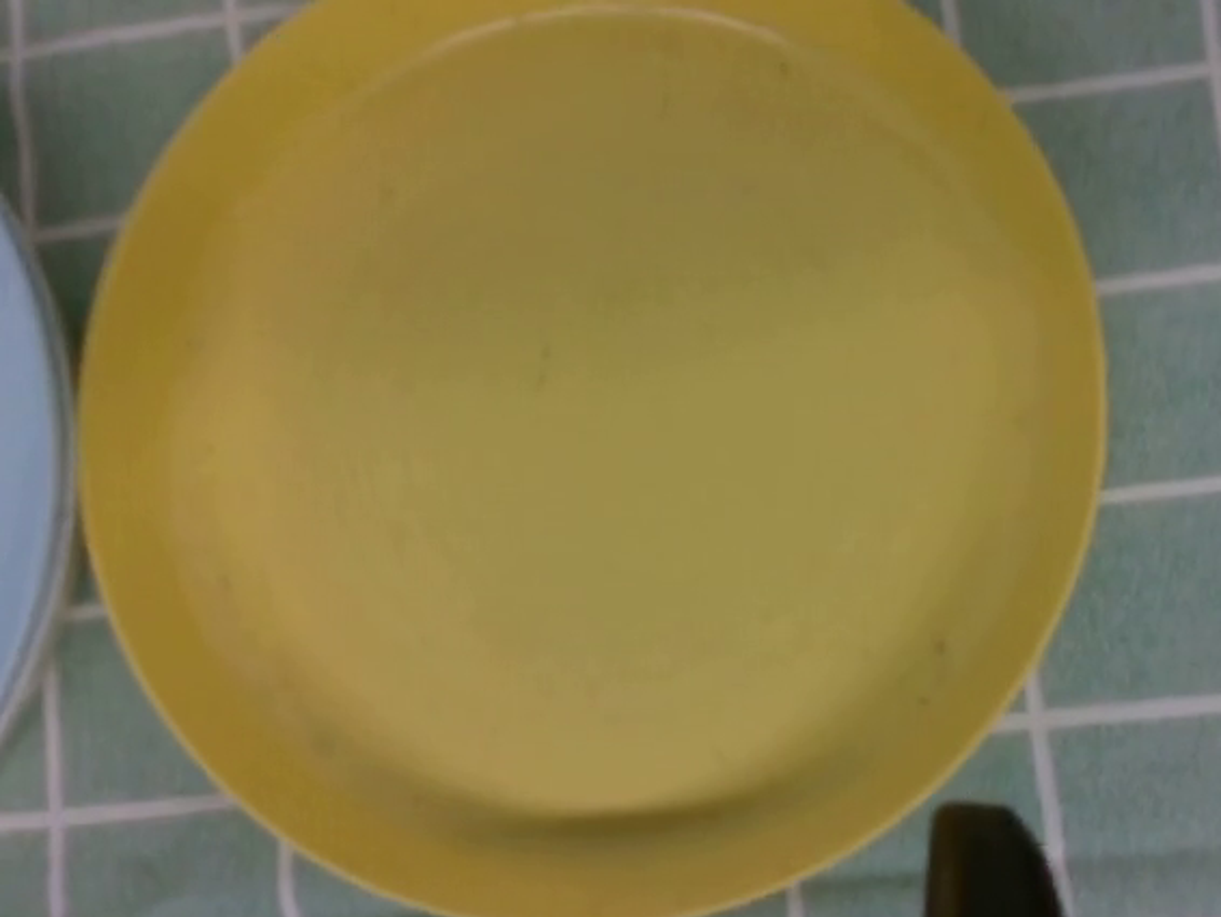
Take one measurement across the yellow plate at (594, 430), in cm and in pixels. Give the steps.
Actual span ≈ 20.5 cm
Opposite edges: (80, 466), (1103, 466)
Span in the image = 1103 − 80 = 1023 px
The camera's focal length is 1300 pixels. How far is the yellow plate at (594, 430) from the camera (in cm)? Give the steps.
Depth = focal length × actual span ÷ span in the image = 1300 × 20.5 ÷ 1023 = 26.1 cm
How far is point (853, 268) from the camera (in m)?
0.266
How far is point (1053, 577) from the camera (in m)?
0.244
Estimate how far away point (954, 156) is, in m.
0.262
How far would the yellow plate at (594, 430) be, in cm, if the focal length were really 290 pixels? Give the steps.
Depth = focal length × actual span ÷ span in the image = 290 × 20.5 ÷ 1023 = 5.8 cm
